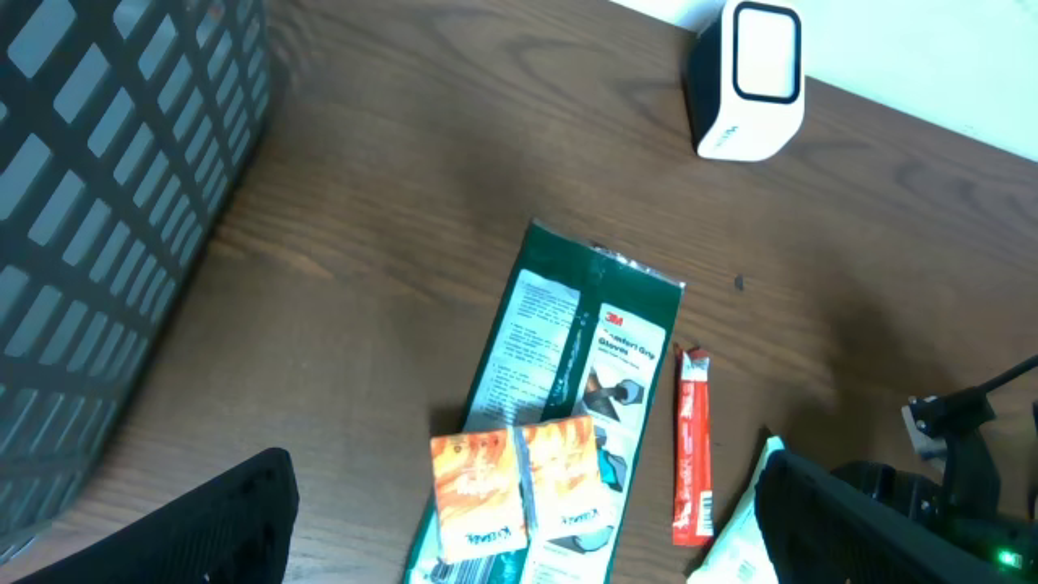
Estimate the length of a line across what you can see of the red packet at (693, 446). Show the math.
Actual span ≈ 14.9 cm
Edge pixels: (693, 349), (693, 545)
Span in pixels = 545 - 349 = 196 px
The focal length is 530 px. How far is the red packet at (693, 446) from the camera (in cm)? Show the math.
Depth = focal length · actual span / span in pixels = 530 · 14.9 / 196 = 40.3 cm
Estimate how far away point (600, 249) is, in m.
0.445
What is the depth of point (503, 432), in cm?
34.6
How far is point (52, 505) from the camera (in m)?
0.278
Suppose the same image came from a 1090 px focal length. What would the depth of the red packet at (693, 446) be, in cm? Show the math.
Depth = focal length · actual span / span in pixels = 1090 · 14.9 / 196 = 82.9 cm
